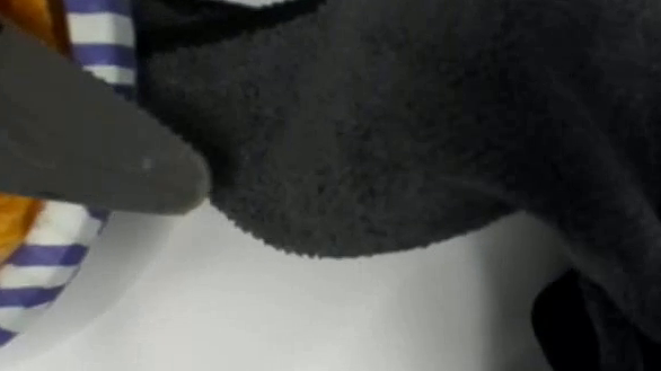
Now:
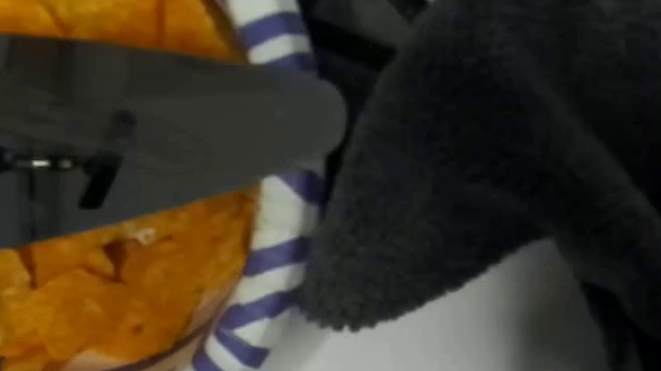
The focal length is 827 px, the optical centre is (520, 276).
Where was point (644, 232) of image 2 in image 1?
moved
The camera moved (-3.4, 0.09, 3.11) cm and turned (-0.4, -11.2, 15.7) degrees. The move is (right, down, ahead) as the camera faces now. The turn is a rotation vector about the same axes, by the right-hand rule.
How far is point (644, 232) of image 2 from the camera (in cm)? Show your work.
Same point in image 1: it moved, so can't triangulate
Depth by eye ≈ 13.8 cm
